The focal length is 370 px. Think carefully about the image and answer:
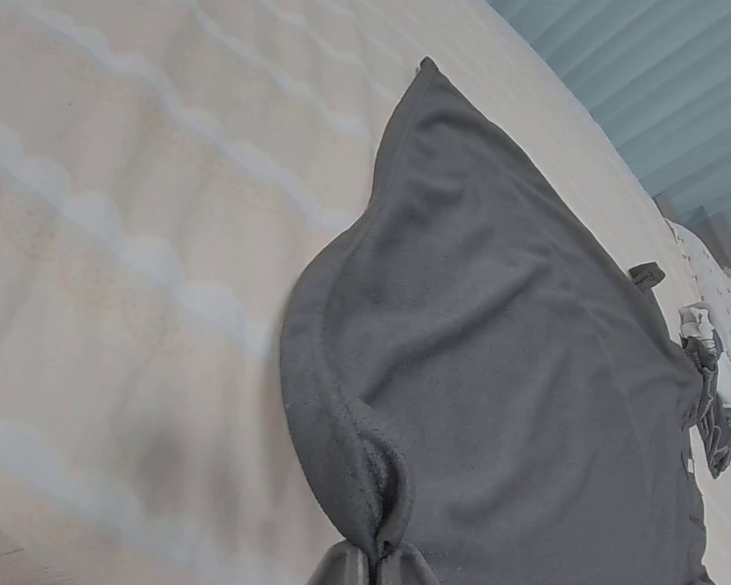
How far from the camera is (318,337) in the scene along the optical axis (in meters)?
0.137

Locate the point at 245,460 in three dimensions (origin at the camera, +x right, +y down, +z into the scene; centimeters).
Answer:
(-4.1, 5.5, 11.4)

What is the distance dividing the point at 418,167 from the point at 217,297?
0.161 metres

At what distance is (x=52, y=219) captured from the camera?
10.9 centimetres

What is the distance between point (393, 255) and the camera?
7.39 inches

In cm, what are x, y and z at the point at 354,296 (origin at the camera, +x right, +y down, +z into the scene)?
(-0.5, 0.2, 16.1)

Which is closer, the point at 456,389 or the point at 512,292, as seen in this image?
the point at 456,389

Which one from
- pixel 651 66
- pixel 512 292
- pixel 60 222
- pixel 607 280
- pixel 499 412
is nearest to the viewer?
pixel 60 222

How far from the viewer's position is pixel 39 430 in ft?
0.275

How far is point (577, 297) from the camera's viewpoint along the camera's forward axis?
11.99 inches

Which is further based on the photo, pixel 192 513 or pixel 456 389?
pixel 456 389

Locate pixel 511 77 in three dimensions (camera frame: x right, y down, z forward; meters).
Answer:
(0.248, -0.380, 0.594)

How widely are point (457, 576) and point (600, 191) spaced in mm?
697

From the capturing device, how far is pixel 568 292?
0.966 ft

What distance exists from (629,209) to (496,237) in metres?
0.751

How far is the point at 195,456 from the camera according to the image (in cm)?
10.5

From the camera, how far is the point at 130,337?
11.1cm

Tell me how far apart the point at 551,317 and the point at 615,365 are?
4.59 inches

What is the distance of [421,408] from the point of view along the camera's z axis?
6.18 inches

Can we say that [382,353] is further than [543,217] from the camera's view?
No

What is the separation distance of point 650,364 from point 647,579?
0.804 feet

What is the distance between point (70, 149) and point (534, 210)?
337 millimetres

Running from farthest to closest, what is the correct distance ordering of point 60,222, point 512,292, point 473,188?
point 473,188, point 512,292, point 60,222
